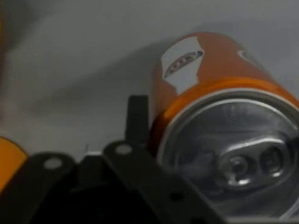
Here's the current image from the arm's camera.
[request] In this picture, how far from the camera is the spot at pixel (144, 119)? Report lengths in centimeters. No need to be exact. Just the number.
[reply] 14
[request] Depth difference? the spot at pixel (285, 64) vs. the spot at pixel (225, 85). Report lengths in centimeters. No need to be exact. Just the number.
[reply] 13
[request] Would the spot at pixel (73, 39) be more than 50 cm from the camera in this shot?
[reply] no
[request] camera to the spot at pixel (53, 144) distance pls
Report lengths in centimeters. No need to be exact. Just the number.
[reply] 31
